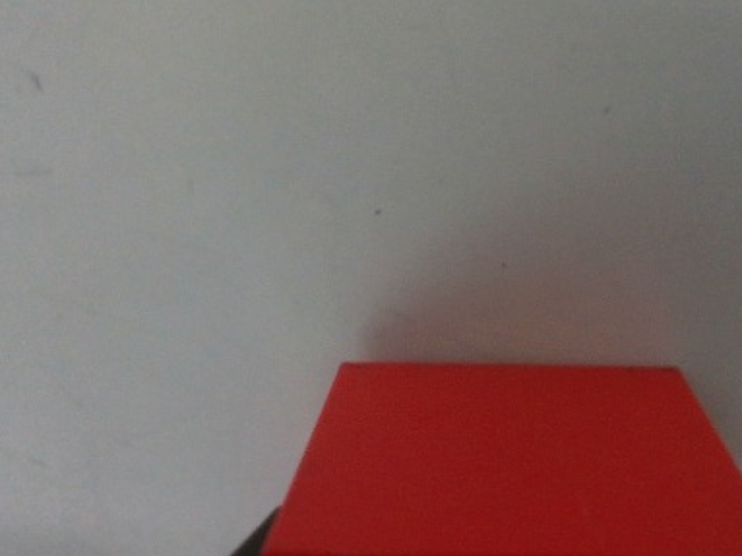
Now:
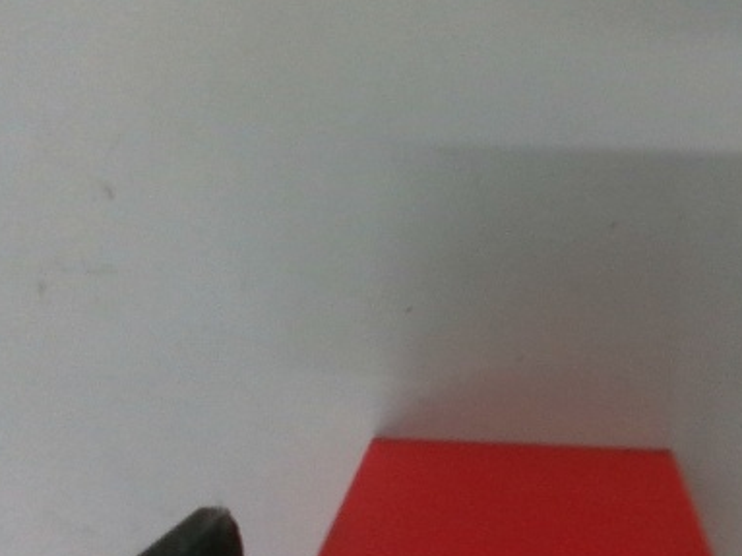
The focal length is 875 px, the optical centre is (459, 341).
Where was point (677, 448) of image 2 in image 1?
[686, 365]
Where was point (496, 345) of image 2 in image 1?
[479, 251]
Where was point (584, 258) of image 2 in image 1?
[576, 149]
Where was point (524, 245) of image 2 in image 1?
[507, 134]
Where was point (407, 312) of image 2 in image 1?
[378, 215]
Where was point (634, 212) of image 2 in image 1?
[633, 93]
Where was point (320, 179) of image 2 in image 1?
[273, 59]
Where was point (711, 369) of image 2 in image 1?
[721, 274]
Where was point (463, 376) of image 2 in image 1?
[443, 287]
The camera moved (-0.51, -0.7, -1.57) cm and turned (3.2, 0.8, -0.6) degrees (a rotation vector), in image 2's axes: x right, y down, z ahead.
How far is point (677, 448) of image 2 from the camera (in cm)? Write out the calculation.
In image 1: (686, 365)
Lens distortion: small
Corrected for the turn = (686, 365) rotated by (-3.2, -0.8, 0.6) degrees = (673, 416)
Disparity in y = 416 − 448 = -32 px
Pixels from centre = 416 − 341 = 75 px
Depth = (focal length × move down − pixels from centre × move ahead) / disparity = (875 × (-0.7) − 75 × (-1.57)) / (-32) = (-612.5 − (-117.75)) / (-32) = -494.75 / (-32) = 15.5 cm
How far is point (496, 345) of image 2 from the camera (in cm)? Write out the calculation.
In image 1: (479, 251)
Lens distortion: small
Corrected for the turn = (479, 251) rotated by (-3.2, -0.8, 0.6) degrees = (467, 300)
Disparity in y = 300 − 345 = -45 px
Pixels from centre = 300 − 341 = -41 px
Depth = (focal length × move down − pixels from centre × move ahead) / disparity = (875 × (-0.7) − (-41) × (-1.57)) / (-45) = (-612.5 − 64.37) / (-45) = -676.87 / (-45) = 15.0 cm
